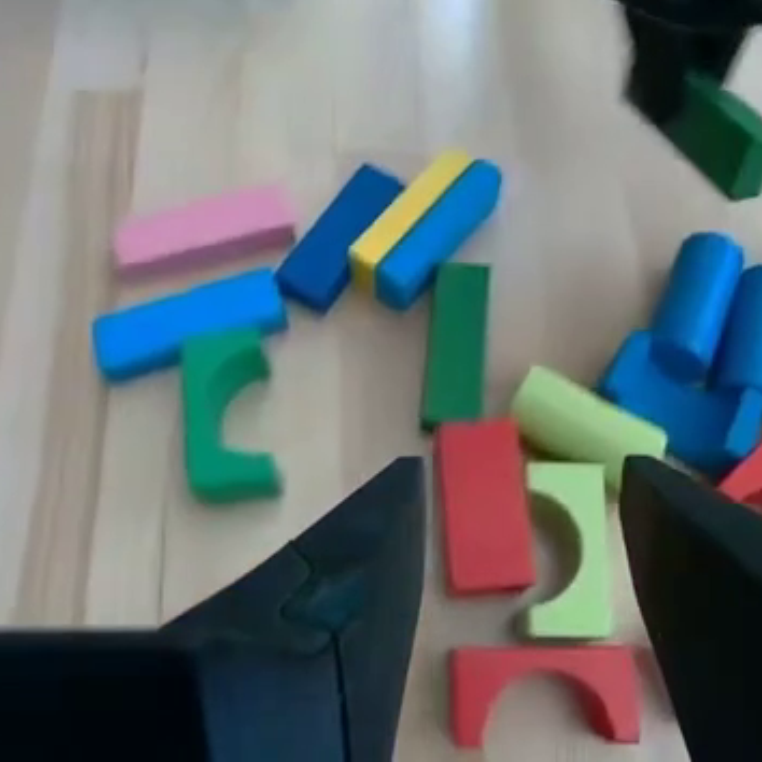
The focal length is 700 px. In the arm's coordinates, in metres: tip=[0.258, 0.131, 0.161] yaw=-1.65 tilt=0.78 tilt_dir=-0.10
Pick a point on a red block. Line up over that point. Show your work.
Red block: at (489, 534)
Spot straight below the gripper: (489, 594)
Offset right in the image ≈ 0.000 m
Offset up in the image ≈ 0.019 m
Image right, in the arm's axes = (cos(yaw), sin(yaw)) = (cos(-1.65), sin(-1.65)) = (-0.079, -0.997)
Image up, in the arm's axes = (-sin(yaw), cos(yaw)) = (0.997, -0.079)
Move = offset right · image right + offset up · image up = 0.000 · (-0.079, -0.997) + 0.019 · (0.997, -0.079) = (0.019, -0.002) m
Target = tip + move = (0.258, 0.131) + (0.019, -0.002) = (0.277, 0.129) m
Length of the move = √(0.019² + (-0.002)²) = 0.019 m
Lined up before the move (within 0.02 m)? 0.019 < 0.02, so yes
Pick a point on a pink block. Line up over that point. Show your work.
Pink block: at (240, 222)
Spot straight below the gripper: (489, 594)
Offset right in the image ≈ -0.108 m
Offset up in the image ≈ 0.159 m
Image right, in the arm's axes = (cos(yaw), sin(yaw)) = (cos(-1.65), sin(-1.65)) = (-0.079, -0.997)
Image up, in the arm's axes = (-sin(yaw), cos(yaw)) = (0.997, -0.079)
Move = offset right · image right + offset up · image up = -0.108 · (-0.079, -0.997) + 0.159 · (0.997, -0.079) = (0.167, 0.095) m
Target = tip + move = (0.258, 0.131) + (0.167, 0.095) = (0.425, 0.226) m
Length of the move = √(0.167² + 0.095²) = 0.192 m
Lined up before the move (within 0.02 m)? 0.192 ≥ 0.02, so no
